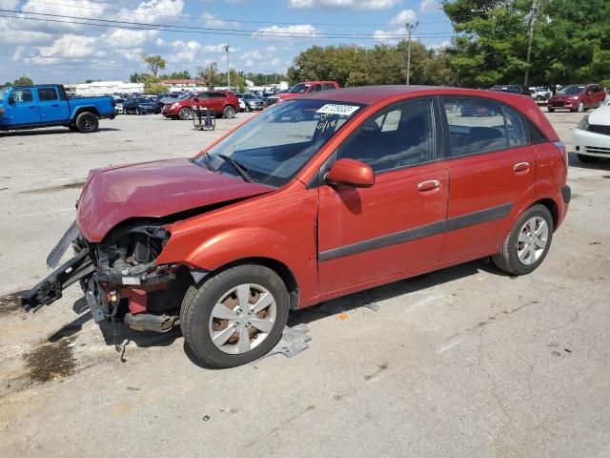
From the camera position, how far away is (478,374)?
3.14m

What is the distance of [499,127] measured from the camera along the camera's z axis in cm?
429

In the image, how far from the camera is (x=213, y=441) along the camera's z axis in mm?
2582

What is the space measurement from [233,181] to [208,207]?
1.31 ft

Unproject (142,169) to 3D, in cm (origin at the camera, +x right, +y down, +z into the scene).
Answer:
(-126, -46, 389)

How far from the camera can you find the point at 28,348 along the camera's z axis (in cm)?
350

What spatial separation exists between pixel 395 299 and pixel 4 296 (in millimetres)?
3364

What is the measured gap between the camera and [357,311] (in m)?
4.00

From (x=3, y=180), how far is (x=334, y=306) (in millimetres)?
8720

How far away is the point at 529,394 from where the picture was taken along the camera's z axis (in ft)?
9.66

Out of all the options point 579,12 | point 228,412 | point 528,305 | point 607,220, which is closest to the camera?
point 228,412

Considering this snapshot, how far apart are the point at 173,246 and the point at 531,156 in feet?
10.3

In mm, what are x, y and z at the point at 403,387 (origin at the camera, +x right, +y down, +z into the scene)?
(591, 950, 3008)

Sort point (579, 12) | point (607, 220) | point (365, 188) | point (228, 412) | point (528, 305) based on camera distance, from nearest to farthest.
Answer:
point (228, 412) → point (365, 188) → point (528, 305) → point (607, 220) → point (579, 12)

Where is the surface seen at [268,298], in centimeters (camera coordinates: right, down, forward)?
(-23, 44, 321)

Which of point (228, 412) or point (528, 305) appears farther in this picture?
point (528, 305)

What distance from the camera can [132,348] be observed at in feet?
11.5

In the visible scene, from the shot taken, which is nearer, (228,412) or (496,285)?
(228,412)

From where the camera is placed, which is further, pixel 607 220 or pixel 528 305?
pixel 607 220

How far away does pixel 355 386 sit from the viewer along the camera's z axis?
3.02m

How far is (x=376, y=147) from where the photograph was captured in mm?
3590

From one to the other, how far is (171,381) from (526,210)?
3.29m

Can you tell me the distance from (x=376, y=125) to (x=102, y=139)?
16542mm
